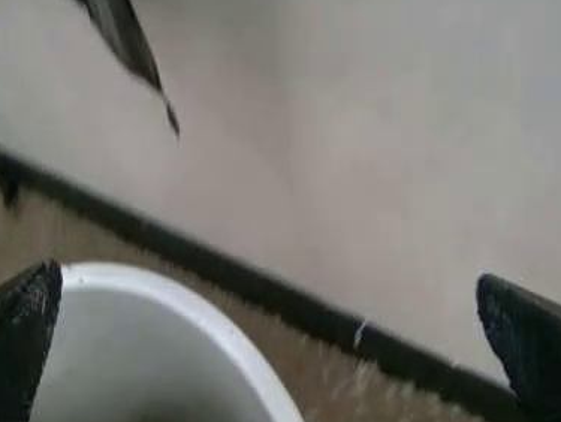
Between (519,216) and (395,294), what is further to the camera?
(395,294)

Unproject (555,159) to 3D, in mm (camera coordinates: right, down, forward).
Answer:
(113, -15, 222)

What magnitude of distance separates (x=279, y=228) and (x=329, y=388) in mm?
153

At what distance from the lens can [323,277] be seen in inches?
15.42

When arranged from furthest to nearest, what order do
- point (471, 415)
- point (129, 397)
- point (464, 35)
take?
point (471, 415), point (129, 397), point (464, 35)

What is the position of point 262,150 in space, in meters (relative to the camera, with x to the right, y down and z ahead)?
(-0.013, -0.028, 0.311)

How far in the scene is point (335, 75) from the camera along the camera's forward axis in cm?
24.3

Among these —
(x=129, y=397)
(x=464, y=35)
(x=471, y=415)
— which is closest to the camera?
(x=464, y=35)

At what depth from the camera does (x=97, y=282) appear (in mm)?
231

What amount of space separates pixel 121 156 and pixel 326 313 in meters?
0.21

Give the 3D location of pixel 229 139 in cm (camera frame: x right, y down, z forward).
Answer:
(-3.5, -3.5, 32.1)

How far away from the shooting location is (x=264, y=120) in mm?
290

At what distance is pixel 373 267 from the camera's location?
1.135 ft

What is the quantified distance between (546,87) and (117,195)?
38.9 cm

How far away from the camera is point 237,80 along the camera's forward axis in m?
0.28

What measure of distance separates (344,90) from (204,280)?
29.4 cm

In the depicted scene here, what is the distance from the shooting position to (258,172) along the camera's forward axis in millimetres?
332

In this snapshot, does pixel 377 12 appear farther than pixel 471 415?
No

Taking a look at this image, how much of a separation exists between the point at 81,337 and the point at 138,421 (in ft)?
0.20

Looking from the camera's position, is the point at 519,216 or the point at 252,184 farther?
the point at 252,184

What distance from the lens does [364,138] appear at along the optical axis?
0.867 ft

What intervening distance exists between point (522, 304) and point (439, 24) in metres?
0.11

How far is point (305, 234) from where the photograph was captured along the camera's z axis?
36.1 cm
